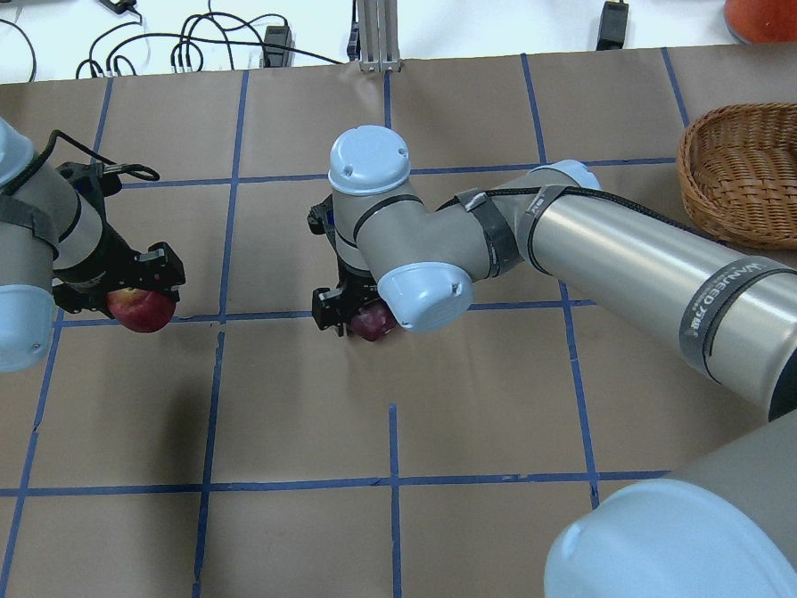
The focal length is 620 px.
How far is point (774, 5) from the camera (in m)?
1.068
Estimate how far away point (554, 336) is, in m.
0.861
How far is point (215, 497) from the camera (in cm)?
79.1
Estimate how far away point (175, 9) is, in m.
1.285
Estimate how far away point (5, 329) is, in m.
0.441
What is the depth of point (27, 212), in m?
0.479
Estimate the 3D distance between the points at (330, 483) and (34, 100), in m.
0.860
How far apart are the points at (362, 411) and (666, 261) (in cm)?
49.9
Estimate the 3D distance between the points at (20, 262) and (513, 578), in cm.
61.3
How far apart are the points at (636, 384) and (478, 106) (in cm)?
51.7
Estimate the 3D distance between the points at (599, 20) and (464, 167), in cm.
49.3
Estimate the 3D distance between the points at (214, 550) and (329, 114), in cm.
69.3
